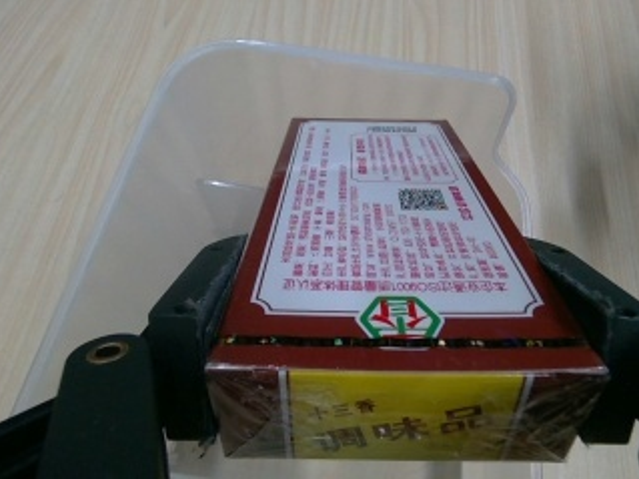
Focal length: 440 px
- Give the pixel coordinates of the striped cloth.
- I can't answer that: there isn't a striped cloth in the photo.
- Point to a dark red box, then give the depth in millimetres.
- (x=389, y=261), 84 mm
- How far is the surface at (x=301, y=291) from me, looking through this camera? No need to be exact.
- 78 mm.
